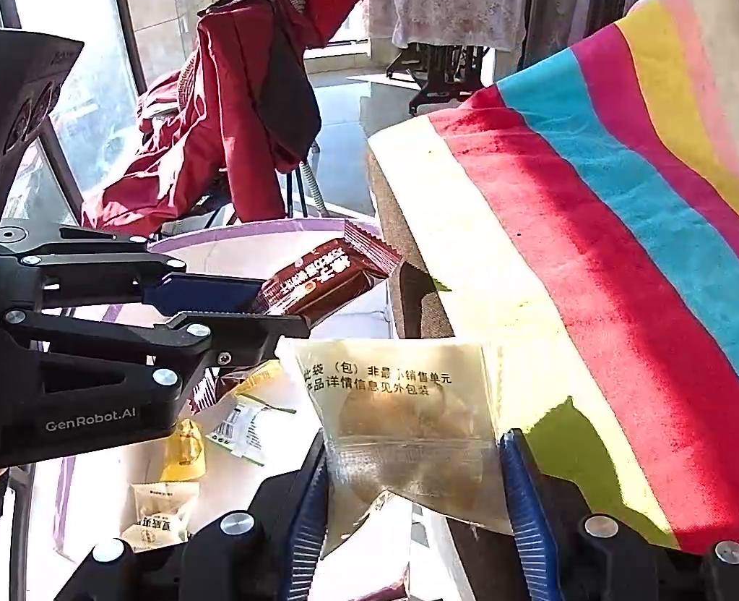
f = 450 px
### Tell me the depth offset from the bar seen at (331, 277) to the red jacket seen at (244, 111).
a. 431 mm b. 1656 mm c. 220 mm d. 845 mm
a

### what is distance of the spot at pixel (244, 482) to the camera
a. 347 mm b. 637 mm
a

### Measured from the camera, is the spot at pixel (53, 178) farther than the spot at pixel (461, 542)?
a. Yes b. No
a

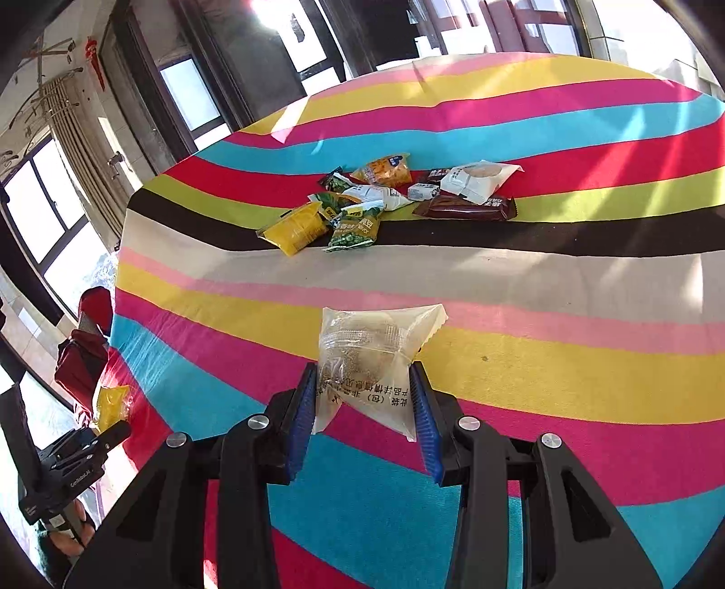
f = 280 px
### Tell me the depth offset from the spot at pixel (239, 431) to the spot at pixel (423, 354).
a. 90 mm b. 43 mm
a

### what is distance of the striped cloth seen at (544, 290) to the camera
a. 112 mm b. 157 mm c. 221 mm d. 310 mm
b

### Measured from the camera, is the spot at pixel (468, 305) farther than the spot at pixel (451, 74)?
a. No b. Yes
a

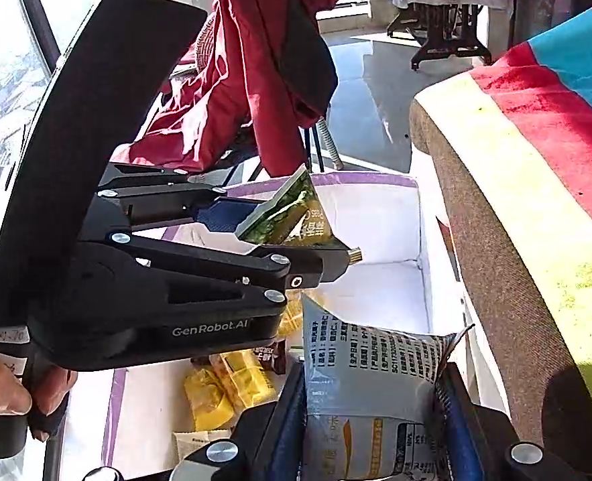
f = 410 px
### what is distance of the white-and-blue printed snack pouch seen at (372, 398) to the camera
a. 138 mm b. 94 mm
b

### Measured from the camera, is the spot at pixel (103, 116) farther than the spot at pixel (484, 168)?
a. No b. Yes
a

